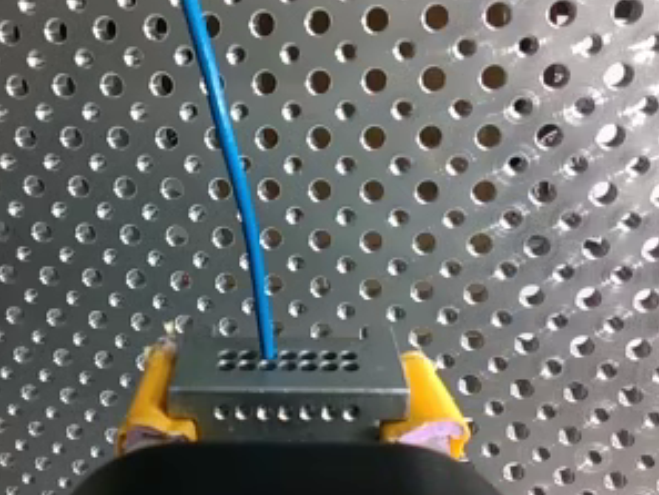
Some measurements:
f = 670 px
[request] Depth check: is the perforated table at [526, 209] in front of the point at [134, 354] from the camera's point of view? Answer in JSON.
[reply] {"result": true}
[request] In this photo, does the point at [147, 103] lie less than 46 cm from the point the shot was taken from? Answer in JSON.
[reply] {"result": true}
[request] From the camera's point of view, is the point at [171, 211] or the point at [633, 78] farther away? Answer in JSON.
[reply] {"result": "point at [171, 211]"}
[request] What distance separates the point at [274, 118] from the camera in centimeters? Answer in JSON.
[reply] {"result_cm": 25.1}
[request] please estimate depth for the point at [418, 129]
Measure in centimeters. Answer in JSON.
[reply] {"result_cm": 24.6}
